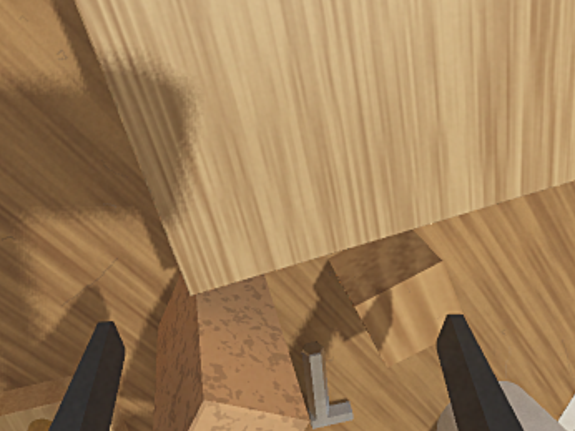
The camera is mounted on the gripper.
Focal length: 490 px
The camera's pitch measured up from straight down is 28 deg.
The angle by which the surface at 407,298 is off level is 0 deg.
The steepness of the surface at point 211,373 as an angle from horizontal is 90 deg.
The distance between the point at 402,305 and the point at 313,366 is 5.6 cm.
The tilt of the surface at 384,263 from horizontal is 90 deg.
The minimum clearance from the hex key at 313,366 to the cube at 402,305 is 1.9 cm.
